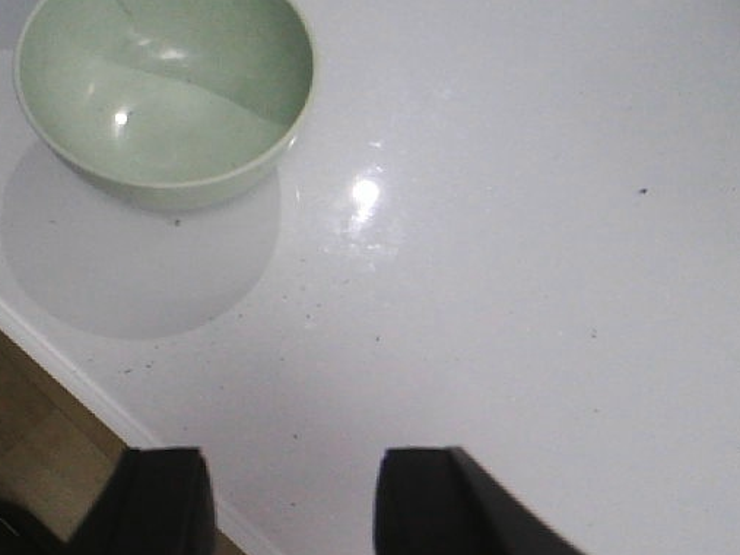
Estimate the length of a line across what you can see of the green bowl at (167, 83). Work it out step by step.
Physical size ≈ 12.6 cm
Edges: (18, 92), (310, 92)
Size in the image = 310 - 18 = 292 px
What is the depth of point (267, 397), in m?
0.325
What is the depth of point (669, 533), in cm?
31.5
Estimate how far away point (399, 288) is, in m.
0.352
